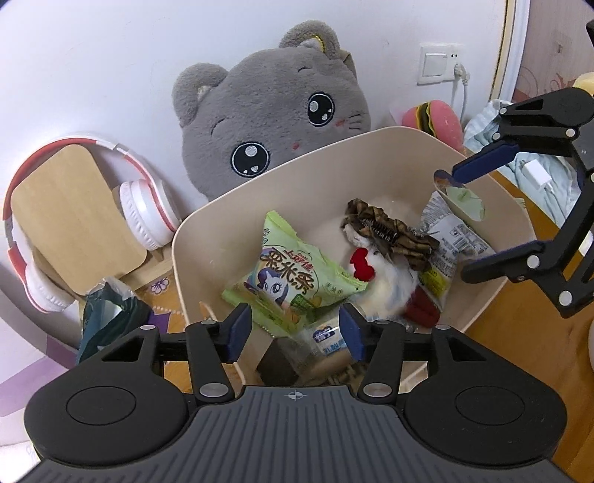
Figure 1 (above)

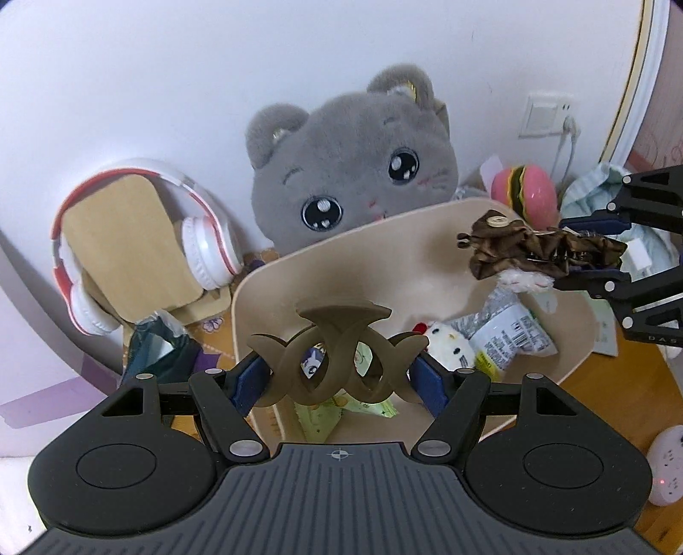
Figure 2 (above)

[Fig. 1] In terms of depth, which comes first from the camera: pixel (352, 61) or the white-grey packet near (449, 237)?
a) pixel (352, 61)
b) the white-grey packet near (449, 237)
b) the white-grey packet near (449, 237)
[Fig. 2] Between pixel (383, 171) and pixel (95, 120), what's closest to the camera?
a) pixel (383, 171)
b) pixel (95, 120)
b) pixel (95, 120)
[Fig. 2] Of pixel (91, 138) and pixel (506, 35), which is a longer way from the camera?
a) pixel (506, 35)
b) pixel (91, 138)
a) pixel (506, 35)
